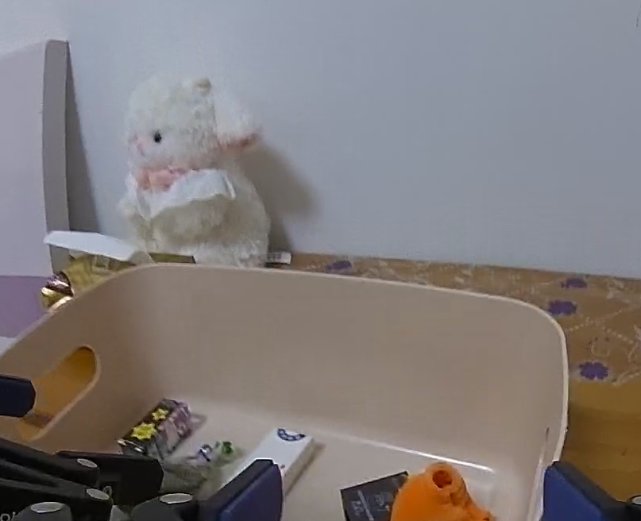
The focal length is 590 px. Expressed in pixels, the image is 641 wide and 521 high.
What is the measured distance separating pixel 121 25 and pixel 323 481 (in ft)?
1.817

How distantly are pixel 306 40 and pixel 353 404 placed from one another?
376 mm

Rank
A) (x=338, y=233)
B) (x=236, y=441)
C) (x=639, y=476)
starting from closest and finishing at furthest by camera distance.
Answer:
1. (x=639, y=476)
2. (x=236, y=441)
3. (x=338, y=233)

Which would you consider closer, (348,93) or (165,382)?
(165,382)

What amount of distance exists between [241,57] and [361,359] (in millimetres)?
389

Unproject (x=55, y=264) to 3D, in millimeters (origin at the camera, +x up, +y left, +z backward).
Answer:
(3, 329, -685)

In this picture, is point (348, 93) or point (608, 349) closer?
point (608, 349)

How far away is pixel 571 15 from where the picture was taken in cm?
47.4

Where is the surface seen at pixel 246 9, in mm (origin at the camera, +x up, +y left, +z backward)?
(260, 84, -576)

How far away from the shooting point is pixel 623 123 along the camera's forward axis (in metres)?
0.495

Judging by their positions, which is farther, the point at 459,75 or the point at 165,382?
the point at 459,75

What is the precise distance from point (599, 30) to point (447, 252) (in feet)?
0.902

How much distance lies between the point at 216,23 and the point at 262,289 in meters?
0.365

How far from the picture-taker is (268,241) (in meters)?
0.625

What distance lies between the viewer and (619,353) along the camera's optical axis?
43.0 centimetres

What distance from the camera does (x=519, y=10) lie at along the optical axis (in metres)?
0.489

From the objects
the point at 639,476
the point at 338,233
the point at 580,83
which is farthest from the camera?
the point at 338,233

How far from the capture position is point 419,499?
265 millimetres

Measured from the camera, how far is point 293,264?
643 millimetres

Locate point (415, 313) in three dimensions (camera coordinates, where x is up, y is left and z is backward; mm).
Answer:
(-29, -52, -320)

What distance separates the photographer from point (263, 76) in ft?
1.973

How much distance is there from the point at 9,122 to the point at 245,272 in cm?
50.0

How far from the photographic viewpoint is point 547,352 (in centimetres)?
27.1
